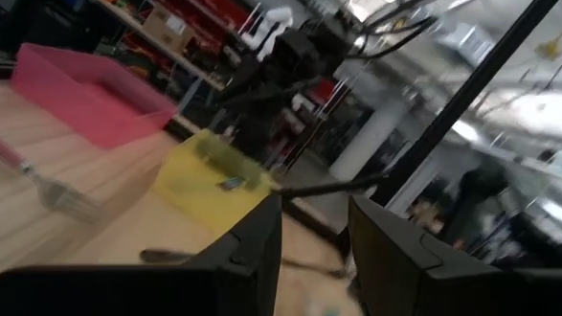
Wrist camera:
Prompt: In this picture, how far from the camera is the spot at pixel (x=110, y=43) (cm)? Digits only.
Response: 309.7

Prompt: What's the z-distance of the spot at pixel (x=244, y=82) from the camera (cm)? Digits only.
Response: 41.4

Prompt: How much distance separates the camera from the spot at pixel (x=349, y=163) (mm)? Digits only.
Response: 4855

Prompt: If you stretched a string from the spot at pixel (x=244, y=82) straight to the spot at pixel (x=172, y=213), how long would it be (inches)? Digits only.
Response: 8.8

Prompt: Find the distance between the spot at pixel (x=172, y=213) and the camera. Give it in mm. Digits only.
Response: 471

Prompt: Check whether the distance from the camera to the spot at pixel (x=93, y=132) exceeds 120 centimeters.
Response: no

